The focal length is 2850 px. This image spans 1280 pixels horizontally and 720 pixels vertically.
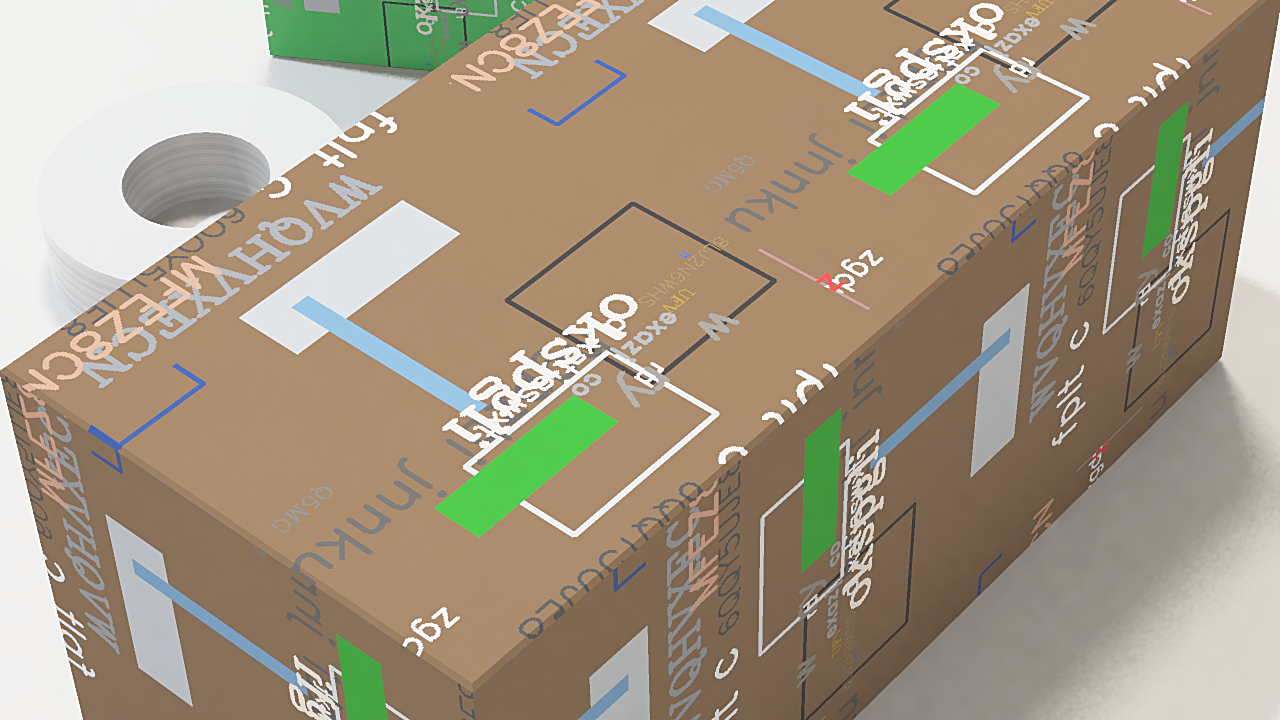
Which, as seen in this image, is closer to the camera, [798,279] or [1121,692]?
[798,279]

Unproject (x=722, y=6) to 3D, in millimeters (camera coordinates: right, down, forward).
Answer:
(15, -65, 526)

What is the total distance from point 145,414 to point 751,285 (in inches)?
3.96

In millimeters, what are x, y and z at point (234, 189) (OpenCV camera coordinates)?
(-90, -38, 636)

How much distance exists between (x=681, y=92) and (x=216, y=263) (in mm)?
90

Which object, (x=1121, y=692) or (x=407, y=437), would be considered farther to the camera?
(x=1121, y=692)

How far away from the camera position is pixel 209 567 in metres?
0.447

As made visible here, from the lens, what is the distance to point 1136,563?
0.554 m

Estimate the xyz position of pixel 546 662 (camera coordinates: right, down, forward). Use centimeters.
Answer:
(-1.4, 4.5, 42.3)

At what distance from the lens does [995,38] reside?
0.517 m

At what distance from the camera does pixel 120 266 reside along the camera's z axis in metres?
0.594

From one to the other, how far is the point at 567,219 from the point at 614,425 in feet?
0.165

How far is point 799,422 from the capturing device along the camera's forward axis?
453 mm

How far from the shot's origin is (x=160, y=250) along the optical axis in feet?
1.960

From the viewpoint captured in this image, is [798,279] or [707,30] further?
[707,30]

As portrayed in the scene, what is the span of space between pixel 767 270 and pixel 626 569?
6.8cm

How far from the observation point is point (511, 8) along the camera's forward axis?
2.141 ft

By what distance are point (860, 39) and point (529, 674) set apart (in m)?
0.153

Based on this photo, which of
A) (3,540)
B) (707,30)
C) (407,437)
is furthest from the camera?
(3,540)

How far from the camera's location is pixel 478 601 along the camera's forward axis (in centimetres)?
42.1

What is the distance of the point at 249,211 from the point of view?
1.595ft

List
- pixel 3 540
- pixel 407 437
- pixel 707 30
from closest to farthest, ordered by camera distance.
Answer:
pixel 407 437
pixel 707 30
pixel 3 540

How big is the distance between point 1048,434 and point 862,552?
61 mm
